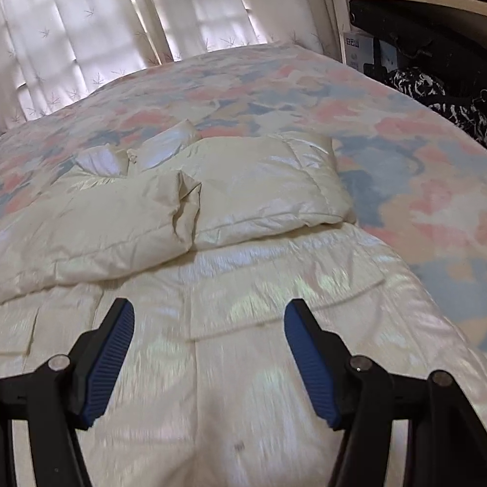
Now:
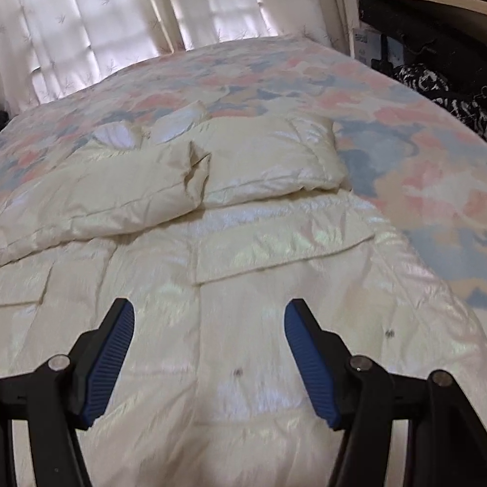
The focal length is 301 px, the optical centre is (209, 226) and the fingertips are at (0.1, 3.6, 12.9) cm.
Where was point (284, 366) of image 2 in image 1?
[288, 439]
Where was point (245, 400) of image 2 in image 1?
[248, 475]
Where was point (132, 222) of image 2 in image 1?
[118, 267]
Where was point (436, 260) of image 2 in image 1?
[449, 299]
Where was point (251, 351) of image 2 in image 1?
[252, 422]
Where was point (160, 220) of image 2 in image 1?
[148, 264]
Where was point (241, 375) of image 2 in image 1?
[242, 450]
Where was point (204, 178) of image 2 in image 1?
[195, 213]
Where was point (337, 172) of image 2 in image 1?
[341, 203]
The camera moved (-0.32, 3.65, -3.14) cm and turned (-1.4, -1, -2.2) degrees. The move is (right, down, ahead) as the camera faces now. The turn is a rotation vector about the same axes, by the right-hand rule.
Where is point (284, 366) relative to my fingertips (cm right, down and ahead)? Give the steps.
Match in image 1: (288, 439)
Lens distortion: too large to triangulate
Depth by eye ≈ 18.6 cm
Right of the camera ≈ 5.2 cm
Down from the camera ≈ 9.7 cm
Offset = (right, down, depth) − fingertips = (5.2, 9.7, 18.6) − (0.1, 3.6, 12.9) = (5.1, 6.1, 5.7) cm
Would closing now pinch that exact spot? no
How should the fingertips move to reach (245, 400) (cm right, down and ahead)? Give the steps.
Match in image 1: (248, 475)
Lens distortion: too large to triangulate
Depth by eye ≈ 17.2 cm
Right of the camera ≈ 2.4 cm
Down from the camera ≈ 11.4 cm
Offset = (right, down, depth) − fingertips = (2.4, 11.4, 17.2) − (0.1, 3.6, 12.9) = (2.3, 7.8, 4.3) cm
Would closing now pinch that exact spot? no
